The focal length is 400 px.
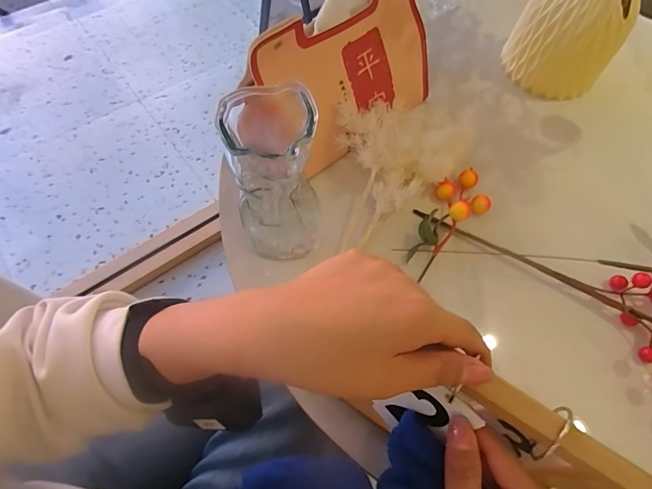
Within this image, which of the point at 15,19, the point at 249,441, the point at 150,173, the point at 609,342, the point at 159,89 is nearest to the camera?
the point at 609,342

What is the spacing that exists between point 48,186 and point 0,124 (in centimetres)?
34.5

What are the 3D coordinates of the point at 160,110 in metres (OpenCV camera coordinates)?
(-0.580, -0.470, 1.388)

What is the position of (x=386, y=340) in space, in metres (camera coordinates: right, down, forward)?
(0.029, 0.045, 0.187)

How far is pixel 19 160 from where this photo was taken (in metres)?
1.312

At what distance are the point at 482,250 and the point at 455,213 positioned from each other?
0.047 metres

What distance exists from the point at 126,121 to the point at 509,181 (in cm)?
136.6

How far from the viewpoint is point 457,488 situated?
0.216 metres

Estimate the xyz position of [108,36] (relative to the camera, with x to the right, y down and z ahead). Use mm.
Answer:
(-867, -830, 1578)

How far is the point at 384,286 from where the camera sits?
0.203 m

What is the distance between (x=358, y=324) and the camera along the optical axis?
187 millimetres

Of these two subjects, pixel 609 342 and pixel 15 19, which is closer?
pixel 609 342

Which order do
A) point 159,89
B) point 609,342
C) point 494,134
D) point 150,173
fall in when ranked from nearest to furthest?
1. point 609,342
2. point 494,134
3. point 150,173
4. point 159,89

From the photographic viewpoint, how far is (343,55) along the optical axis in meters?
0.370

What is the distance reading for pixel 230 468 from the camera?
385 mm

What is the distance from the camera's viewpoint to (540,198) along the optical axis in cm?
42.0

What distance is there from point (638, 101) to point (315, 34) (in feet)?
1.378

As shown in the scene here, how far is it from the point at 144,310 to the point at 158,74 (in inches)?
60.72

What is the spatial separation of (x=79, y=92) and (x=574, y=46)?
1.615 meters

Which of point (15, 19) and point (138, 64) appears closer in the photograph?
point (138, 64)

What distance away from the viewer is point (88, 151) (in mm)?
1319

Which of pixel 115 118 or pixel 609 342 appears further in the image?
pixel 115 118

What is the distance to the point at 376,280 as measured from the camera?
0.681ft
